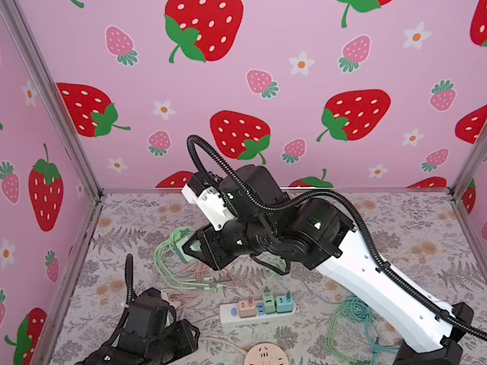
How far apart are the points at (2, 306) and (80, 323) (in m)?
0.183
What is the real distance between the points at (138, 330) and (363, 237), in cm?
38.2
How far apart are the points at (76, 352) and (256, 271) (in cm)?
48.6
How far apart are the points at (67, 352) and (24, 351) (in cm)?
11.1
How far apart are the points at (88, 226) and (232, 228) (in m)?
0.821
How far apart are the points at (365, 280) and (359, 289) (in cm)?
2.3
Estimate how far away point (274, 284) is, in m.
1.032
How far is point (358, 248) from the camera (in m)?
0.482
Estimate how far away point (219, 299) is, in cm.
99.2
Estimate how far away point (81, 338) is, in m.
0.931
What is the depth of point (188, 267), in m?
1.046
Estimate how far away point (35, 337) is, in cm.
94.4
